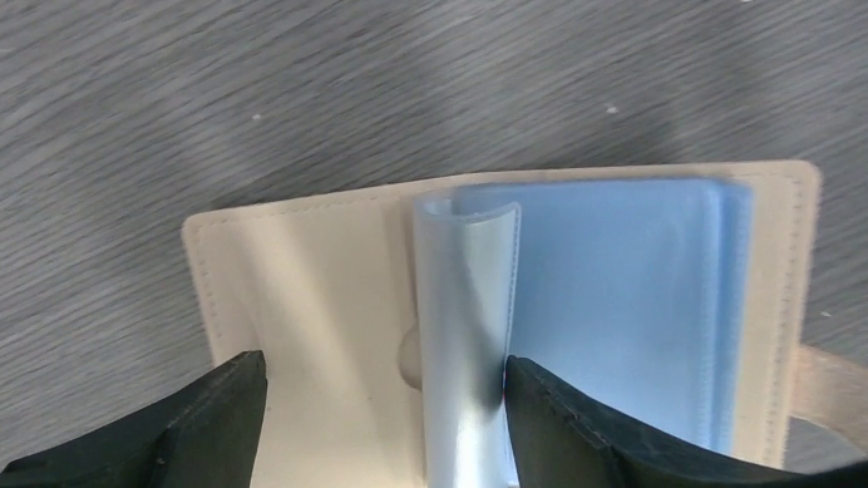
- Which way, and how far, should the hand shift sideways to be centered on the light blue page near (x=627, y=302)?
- right: 0.063 metres
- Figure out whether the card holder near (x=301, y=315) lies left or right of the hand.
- left
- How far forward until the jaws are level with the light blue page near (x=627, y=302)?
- about 0.006 metres
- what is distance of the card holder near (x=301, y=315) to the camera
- about 0.165 metres
